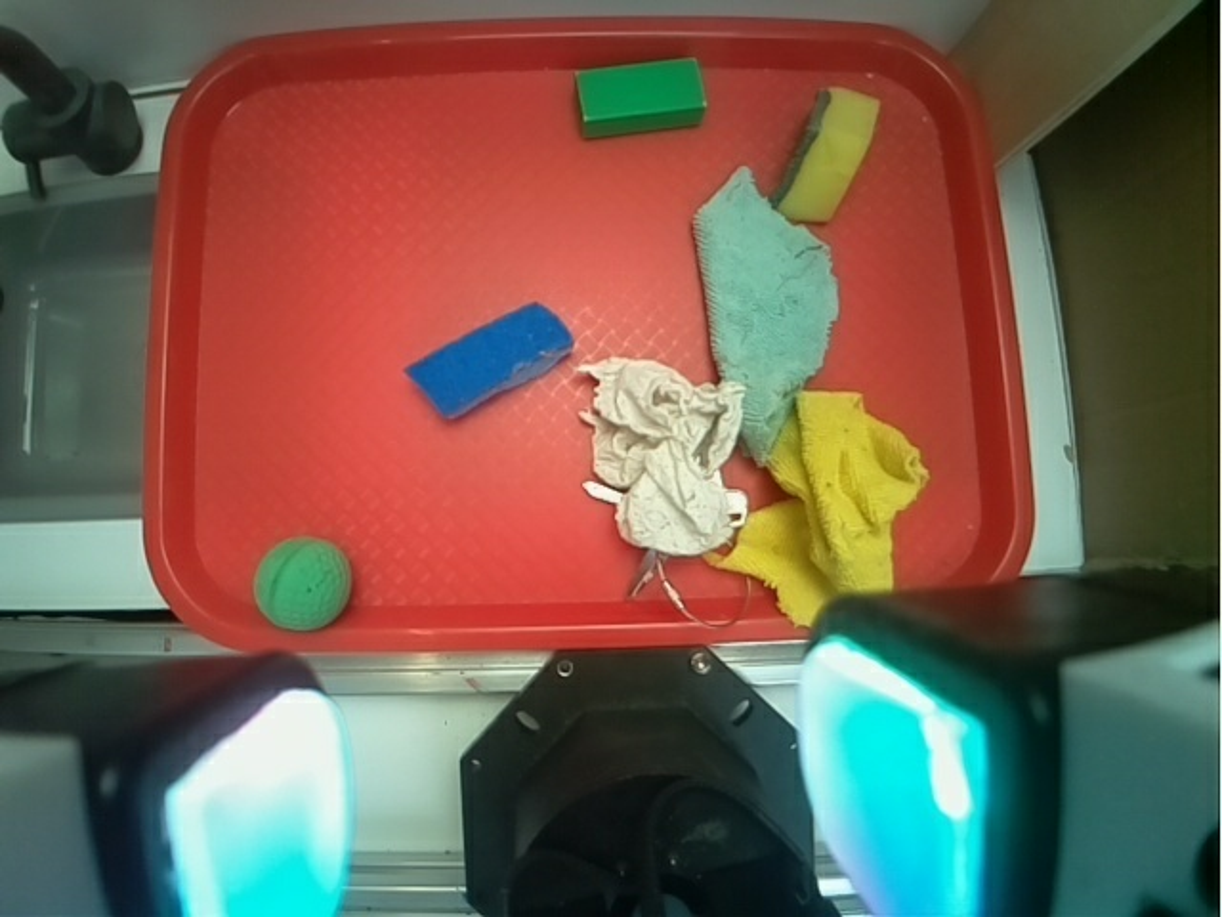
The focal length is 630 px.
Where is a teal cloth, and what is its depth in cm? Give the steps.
Location: (766, 308)
Opposite edges: (709, 323), (838, 304)
Size in pixels = sqrt((838 - 709)^2 + (323 - 304)^2) = 130 px
True size: about 6.1 cm
Distance = focal length * true size / size in pixels = 630 * 6.1 / 130 = 29.6 cm
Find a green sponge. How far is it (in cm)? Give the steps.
Location: (833, 155)
Opposite edges: (804, 222), (856, 92)
Size in pixels = sqrt((856 - 804)^2 + (222 - 92)^2) = 140 px
True size: about 6.2 cm
Distance = focal length * true size / size in pixels = 630 * 6.2 / 140 = 27.9 cm
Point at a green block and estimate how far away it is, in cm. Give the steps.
Location: (640, 94)
Opposite edges: (580, 105), (705, 90)
Size in pixels = sqrt((705 - 580)^2 + (105 - 90)^2) = 126 px
True size: about 6.1 cm
Distance = focal length * true size / size in pixels = 630 * 6.1 / 126 = 30.5 cm
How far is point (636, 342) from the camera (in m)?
0.296
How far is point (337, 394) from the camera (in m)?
0.292
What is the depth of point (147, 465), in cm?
27.3
